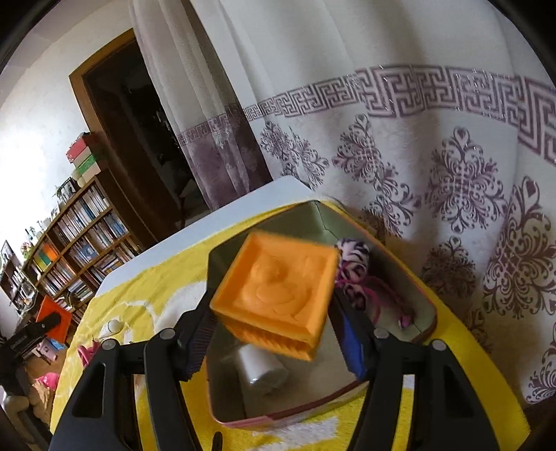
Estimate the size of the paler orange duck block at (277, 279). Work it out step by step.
Real size ≈ 6.1 cm
Endpoints: (257, 346), (291, 237)
Size in the image = √((291 - 257)² + (346 - 237)²) = 114 px
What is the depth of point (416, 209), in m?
0.195
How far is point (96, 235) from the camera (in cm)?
129.1
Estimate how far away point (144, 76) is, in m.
1.854
